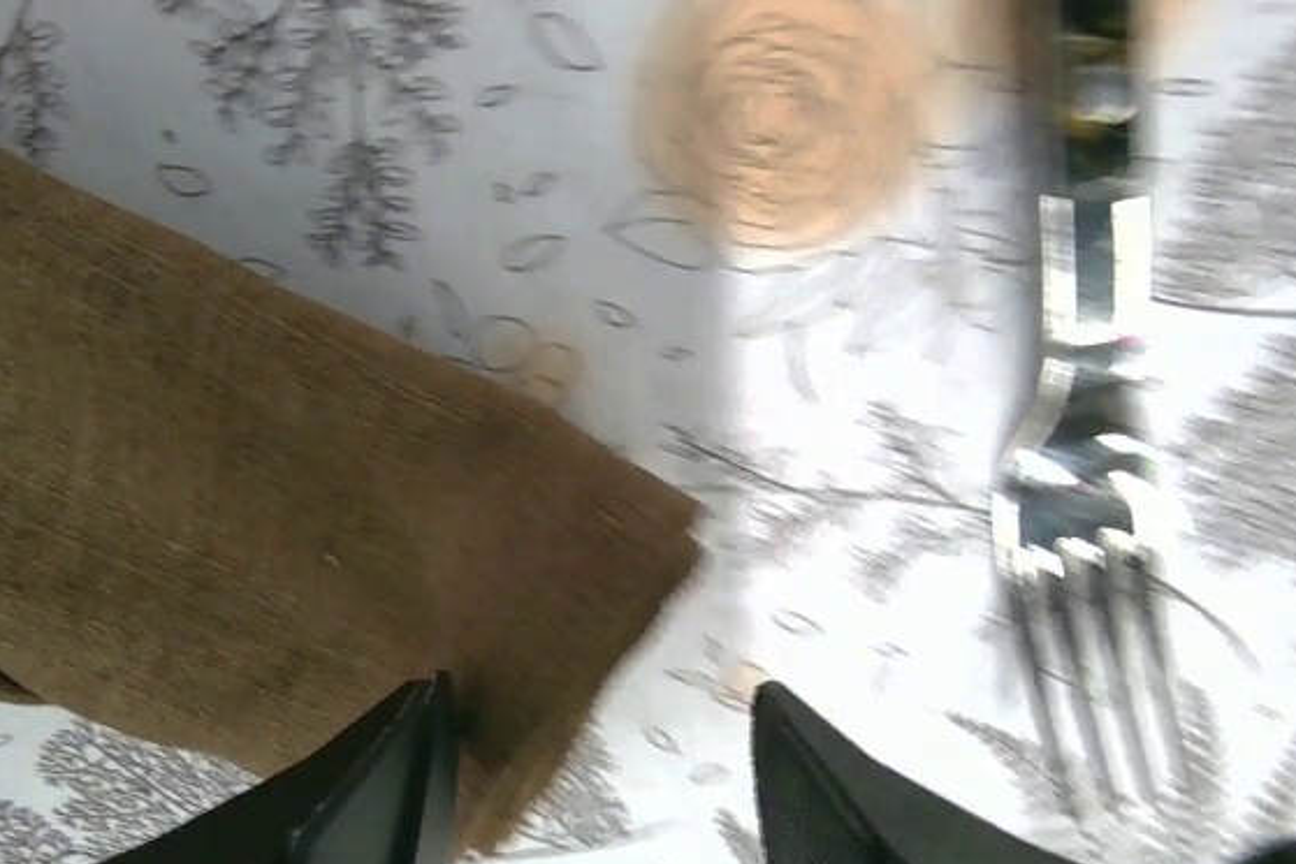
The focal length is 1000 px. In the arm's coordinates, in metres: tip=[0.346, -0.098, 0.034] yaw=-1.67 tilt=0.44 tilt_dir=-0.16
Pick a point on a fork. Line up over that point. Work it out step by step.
Fork: at (1081, 526)
Spot straight below the gripper: (597, 691)
Error right in the image ≈ 0.081 m
Error up in the image ≈ 0.017 m
Image right, in the arm's axes = (cos(yaw), sin(yaw)) = (cos(-1.67), sin(-1.67)) = (-0.099, -0.995)
Image up, in the arm's axes = (-sin(yaw), cos(yaw)) = (0.995, -0.099)
Move = error right × image right + error up × image up = 0.081 × (-0.099, -0.995) + 0.017 × (0.995, -0.099) = (0.009, -0.082) m
Target = tip + move = (0.346, -0.098) + (0.009, -0.082) = (0.355, -0.180) m
Length of the move = √(0.009² + (-0.082)²) = 0.082 m
Lined up before moving (within 0.02 m)? 0.082 ≥ 0.02, so no
